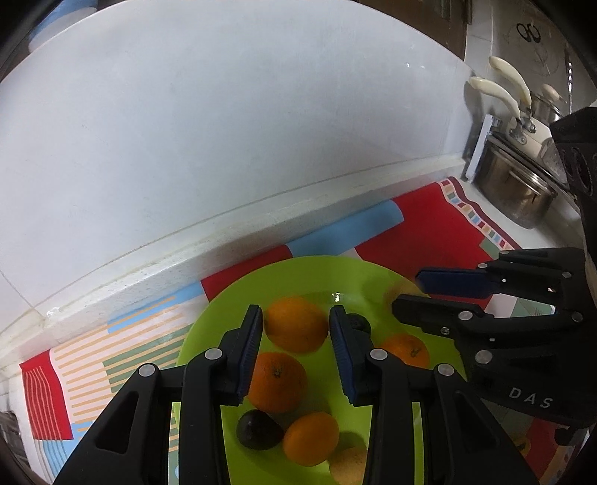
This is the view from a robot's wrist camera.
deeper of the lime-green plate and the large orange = The lime-green plate
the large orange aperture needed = 32 millimetres
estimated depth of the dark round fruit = 104 millimetres
